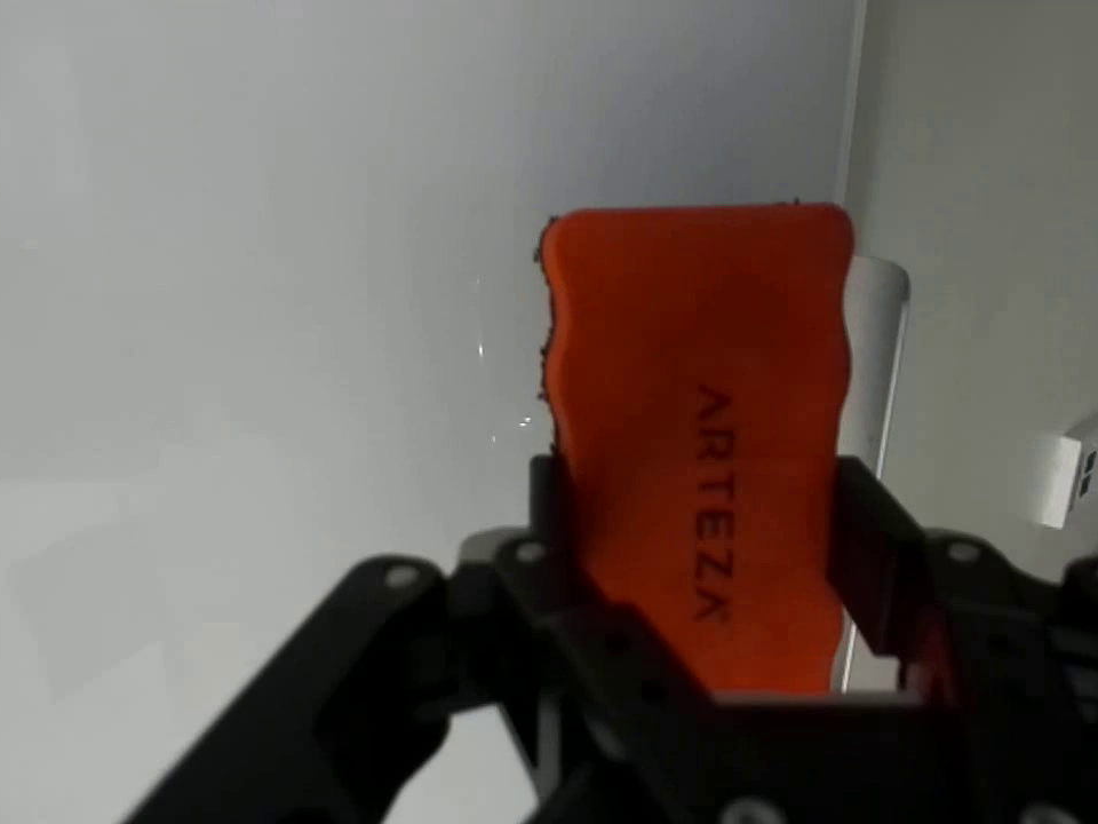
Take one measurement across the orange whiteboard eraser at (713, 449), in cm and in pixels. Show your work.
True span ≈ 5.2 cm
Opposite edges: (558, 449), (835, 449)
Span in pixels = 835 - 558 = 277 px
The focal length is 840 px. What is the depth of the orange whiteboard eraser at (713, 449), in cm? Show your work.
Depth = focal length · true span / span in pixels = 840 · 5.2 / 277 = 15.8 cm
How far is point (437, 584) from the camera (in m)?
0.115
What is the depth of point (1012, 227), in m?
0.440
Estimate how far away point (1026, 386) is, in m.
0.522
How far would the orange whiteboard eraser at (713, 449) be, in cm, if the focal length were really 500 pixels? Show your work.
Depth = focal length · true span / span in pixels = 500 · 5.2 / 277 = 9.4 cm
